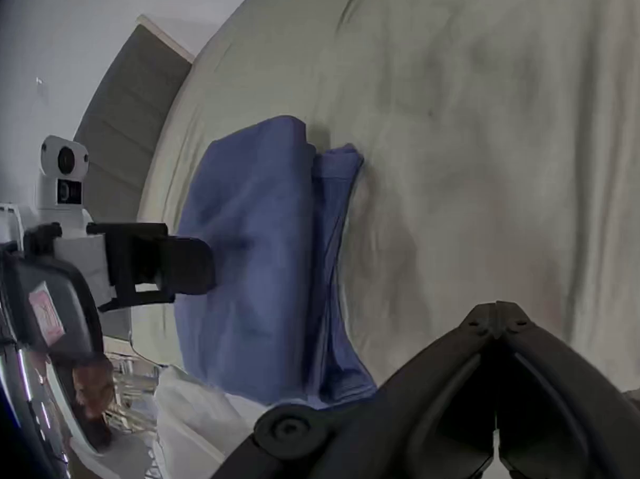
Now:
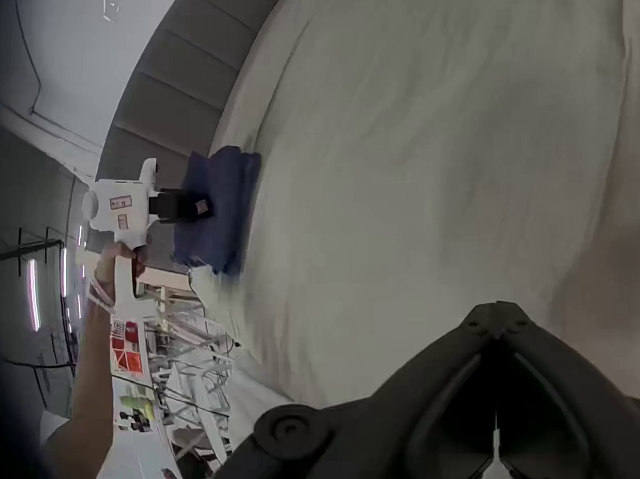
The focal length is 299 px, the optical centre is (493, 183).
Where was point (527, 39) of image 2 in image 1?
[281, 100]
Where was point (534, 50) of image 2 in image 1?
[281, 106]
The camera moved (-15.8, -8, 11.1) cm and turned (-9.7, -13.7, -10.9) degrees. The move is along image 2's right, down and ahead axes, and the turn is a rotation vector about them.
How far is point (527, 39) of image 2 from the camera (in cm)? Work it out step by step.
Match in image 1: (281, 100)
Lens distortion: too large to triangulate
Depth by eye ≈ 17.3 cm
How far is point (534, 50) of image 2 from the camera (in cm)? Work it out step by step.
Match in image 1: (281, 106)
Lens distortion: too large to triangulate
Depth by eye ≈ 16.8 cm
